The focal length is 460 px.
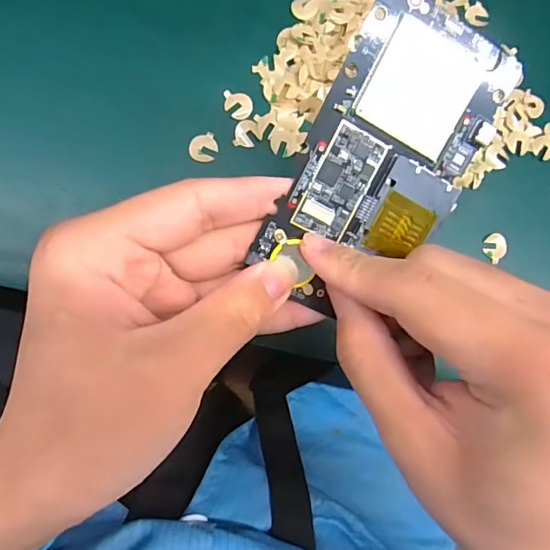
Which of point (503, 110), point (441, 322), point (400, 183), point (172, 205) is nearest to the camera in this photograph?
point (441, 322)

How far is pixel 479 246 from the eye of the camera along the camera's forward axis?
312mm

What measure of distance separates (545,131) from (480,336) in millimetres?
260

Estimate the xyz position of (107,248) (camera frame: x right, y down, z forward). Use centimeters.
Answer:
(-5.5, -0.9, 15.2)

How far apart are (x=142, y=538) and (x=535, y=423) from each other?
0.27 meters

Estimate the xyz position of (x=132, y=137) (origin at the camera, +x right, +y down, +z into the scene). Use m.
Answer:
(-0.088, -0.085, 0.287)

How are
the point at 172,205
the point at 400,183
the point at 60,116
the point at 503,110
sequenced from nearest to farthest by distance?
the point at 172,205 < the point at 400,183 < the point at 60,116 < the point at 503,110

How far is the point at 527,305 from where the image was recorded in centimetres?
14.7

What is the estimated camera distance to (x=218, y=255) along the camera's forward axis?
182 mm

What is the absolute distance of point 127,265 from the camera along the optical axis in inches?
6.25

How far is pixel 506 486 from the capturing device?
0.454 ft

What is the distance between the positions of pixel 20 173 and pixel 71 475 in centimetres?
19.7

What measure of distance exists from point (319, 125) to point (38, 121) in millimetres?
189

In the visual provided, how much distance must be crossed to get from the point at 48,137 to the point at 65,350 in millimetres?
182

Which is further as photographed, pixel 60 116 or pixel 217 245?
pixel 60 116

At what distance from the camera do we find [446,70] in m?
0.18

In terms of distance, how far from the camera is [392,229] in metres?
0.19

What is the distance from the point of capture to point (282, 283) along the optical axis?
0.594ft

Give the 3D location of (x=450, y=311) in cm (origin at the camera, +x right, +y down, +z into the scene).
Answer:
(5.3, 1.1, 14.0)

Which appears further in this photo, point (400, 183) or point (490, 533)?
point (400, 183)

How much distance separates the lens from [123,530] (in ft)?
1.01

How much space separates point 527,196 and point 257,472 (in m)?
0.29

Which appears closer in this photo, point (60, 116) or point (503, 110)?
point (60, 116)
